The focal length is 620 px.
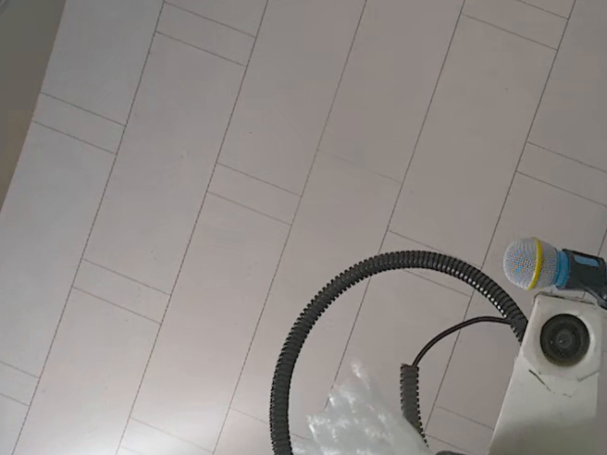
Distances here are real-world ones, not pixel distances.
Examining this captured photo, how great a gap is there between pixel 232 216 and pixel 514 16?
434 millimetres

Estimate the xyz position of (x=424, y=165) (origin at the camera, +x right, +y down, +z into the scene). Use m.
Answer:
(0.155, -0.073, 0.791)

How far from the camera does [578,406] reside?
0.273m

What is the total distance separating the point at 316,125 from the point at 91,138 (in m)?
0.305

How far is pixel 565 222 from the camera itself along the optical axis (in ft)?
2.370

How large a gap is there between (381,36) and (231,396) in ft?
1.562

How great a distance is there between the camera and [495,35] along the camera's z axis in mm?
767

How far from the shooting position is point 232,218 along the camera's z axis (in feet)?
2.879

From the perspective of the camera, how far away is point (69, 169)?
960mm

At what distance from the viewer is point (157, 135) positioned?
919 mm

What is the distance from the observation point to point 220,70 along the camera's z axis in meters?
0.892

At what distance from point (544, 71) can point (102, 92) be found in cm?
58.1

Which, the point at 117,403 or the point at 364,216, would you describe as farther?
the point at 117,403

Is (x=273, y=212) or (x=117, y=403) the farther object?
(x=117, y=403)

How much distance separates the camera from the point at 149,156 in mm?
921

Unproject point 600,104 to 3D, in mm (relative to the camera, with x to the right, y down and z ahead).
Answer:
(363, -144, 715)

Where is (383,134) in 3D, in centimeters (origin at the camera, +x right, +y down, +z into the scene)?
(10.6, -10.9, 81.2)

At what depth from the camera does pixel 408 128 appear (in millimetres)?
801

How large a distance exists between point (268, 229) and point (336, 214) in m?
0.091

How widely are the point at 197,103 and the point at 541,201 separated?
1.523 ft
